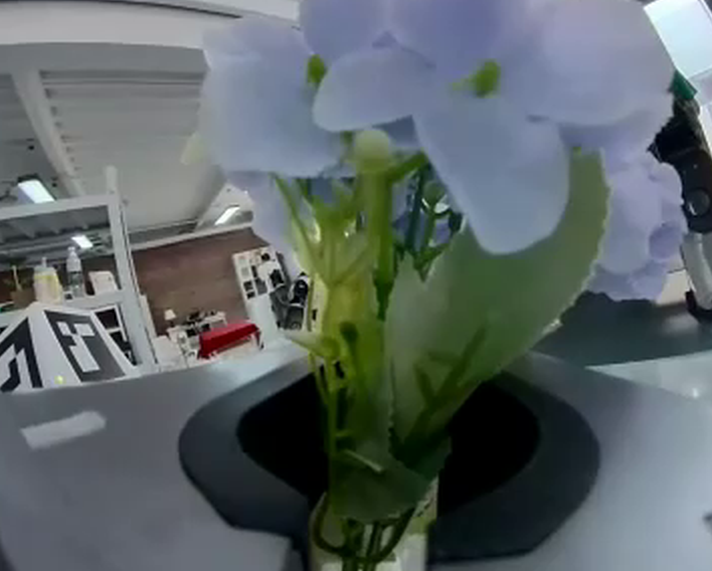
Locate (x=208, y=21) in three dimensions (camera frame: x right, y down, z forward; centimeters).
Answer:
(-95.8, -146.2, 127.9)

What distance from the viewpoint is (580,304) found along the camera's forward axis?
7.012 feet

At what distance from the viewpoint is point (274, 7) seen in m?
1.425

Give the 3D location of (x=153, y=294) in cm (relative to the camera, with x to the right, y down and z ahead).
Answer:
(-393.0, 37.3, 568.9)

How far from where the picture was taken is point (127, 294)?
3.955 feet

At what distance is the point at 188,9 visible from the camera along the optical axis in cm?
119.5

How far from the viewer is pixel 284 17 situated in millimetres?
1477

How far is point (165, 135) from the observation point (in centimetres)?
253.4

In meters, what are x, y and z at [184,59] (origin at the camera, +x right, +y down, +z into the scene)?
(-1.056, -1.202, 1.329)

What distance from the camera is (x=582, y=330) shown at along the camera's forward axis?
1.838 m

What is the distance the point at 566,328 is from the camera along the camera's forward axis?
196.0 cm

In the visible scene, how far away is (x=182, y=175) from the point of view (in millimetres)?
3580
